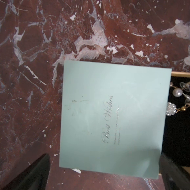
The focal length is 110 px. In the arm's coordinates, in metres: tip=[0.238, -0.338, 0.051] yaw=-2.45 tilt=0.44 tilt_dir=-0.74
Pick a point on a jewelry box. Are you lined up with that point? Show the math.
Jewelry box: at (111, 118)
Where the gripper would land: (104, 157)
Error right in the image ≈ 0.007 m
Error up in the image ≈ 0.033 m
Image right, in the arm's axes = (cos(yaw), sin(yaw)) = (cos(-2.45), sin(-2.45)) = (-0.770, -0.638)
Image up, in the arm's axes = (-sin(yaw), cos(yaw)) = (0.638, -0.770)
Move = error right × image right + error up × image up = 0.007 × (-0.770, -0.638) + 0.033 × (0.638, -0.770) = (0.016, -0.030) m
Target = tip + move = (0.238, -0.338) + (0.016, -0.030) = (0.254, -0.368) m
Length of the move = √(0.016² + (-0.030)²) = 0.034 m
Lined up (within 0.02 m)? 0.034 ≥ 0.02, so no
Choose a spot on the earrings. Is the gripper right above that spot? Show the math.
Earrings: at (186, 99)
Where the gripper would land: (104, 157)
Error right in the image ≈ 0.088 m
Error up in the image ≈ 0.047 m
Image right, in the arm's axes = (cos(yaw), sin(yaw)) = (cos(-2.45), sin(-2.45)) = (-0.770, -0.638)
Image up, in the arm's axes = (-sin(yaw), cos(yaw)) = (0.638, -0.770)
Move = error right × image right + error up × image up = 0.088 × (-0.770, -0.638) + 0.047 × (0.638, -0.770) = (-0.038, -0.092) m
Target = tip + move = (0.238, -0.338) + (-0.038, -0.092) = (0.200, -0.430) m
Length of the move = √((-0.038)² + (-0.092)²) = 0.100 m
Lined up (within 0.02 m)? 0.100 ≥ 0.02, so no
